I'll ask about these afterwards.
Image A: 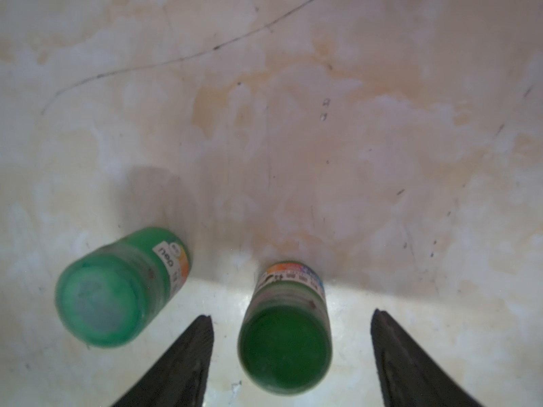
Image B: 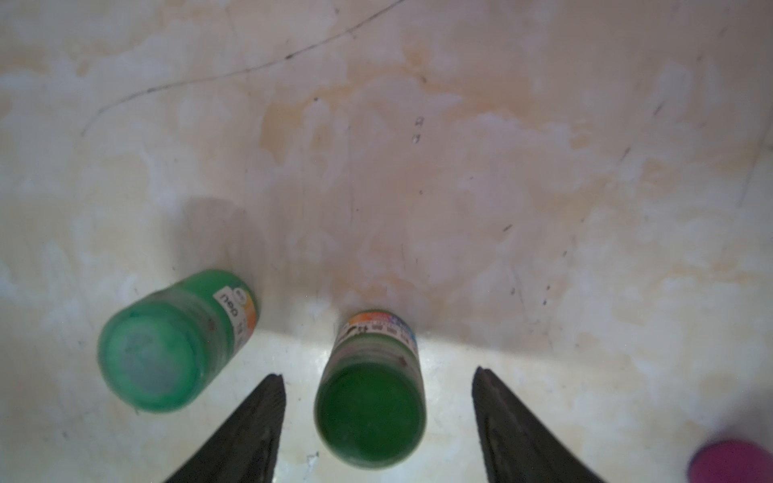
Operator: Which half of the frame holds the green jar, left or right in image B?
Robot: Left
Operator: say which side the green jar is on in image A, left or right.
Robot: Left
